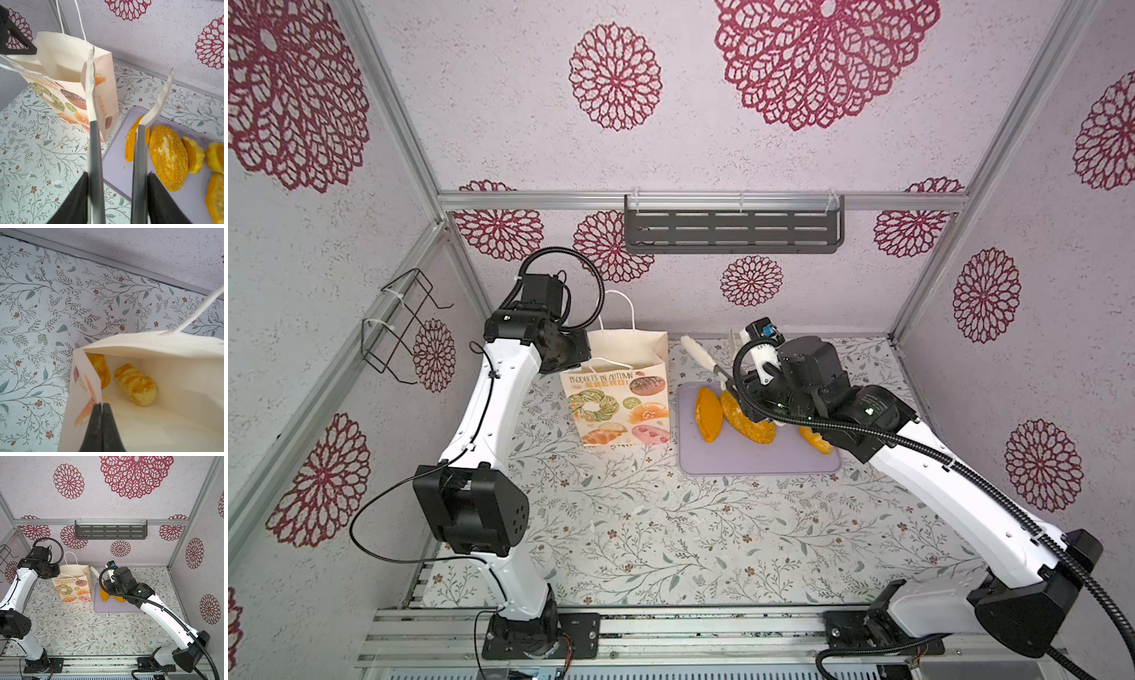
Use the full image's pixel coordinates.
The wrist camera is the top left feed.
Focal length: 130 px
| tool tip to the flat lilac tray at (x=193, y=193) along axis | 14.6 cm |
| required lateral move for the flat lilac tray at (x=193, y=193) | right |
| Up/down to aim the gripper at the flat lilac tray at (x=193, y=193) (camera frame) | down |
